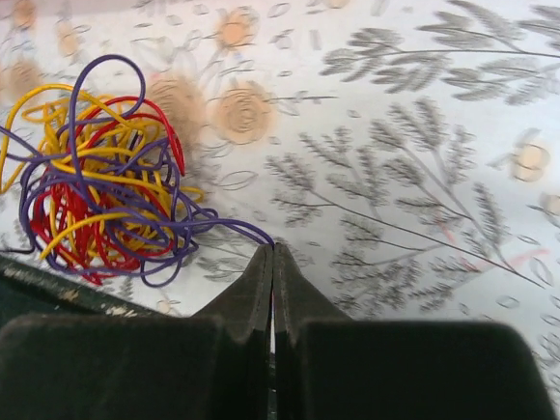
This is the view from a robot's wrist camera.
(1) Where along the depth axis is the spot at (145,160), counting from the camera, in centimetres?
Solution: 17.4 cm
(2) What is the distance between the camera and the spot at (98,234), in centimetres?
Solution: 16.4 cm
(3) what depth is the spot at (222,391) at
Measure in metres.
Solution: 0.041 m
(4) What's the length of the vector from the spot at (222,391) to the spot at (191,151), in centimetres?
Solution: 16.2 cm
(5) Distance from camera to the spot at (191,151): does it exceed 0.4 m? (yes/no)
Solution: no
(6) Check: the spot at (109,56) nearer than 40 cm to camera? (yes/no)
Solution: yes
